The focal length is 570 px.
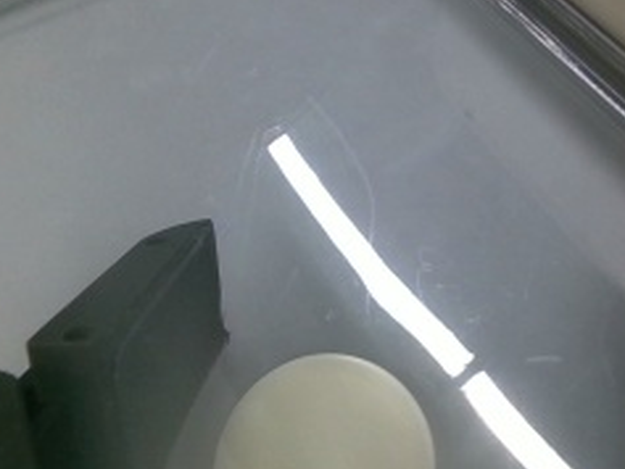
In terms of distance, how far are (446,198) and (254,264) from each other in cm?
4.2

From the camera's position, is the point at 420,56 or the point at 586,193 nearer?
the point at 586,193

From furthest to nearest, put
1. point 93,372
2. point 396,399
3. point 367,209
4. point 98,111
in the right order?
1. point 98,111
2. point 367,209
3. point 396,399
4. point 93,372

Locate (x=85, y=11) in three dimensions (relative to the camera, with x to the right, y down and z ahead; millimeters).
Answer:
(-59, -59, 157)

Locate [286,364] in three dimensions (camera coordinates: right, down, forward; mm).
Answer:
(-4, 23, 102)

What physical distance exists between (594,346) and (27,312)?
108 mm

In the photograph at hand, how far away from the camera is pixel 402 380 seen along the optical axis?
103 mm

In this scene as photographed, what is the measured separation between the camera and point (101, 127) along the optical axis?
138mm

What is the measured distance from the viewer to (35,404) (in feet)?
0.197

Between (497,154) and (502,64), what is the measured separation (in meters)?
0.027

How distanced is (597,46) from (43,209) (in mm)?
132

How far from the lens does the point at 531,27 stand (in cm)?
13.7

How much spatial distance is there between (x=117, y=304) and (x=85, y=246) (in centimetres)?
6.3

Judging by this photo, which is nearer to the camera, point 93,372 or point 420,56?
point 93,372

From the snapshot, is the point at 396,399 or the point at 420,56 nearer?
the point at 396,399

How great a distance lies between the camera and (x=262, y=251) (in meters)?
0.119

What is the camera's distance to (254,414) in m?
0.100

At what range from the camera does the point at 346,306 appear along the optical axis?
0.363 feet

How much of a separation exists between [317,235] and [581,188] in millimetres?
57

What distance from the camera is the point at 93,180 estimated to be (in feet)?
0.432

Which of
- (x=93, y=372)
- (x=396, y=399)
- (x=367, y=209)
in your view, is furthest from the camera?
(x=367, y=209)

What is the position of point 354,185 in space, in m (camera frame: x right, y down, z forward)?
(0.009, -0.011, 0.123)

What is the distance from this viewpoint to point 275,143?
130 millimetres
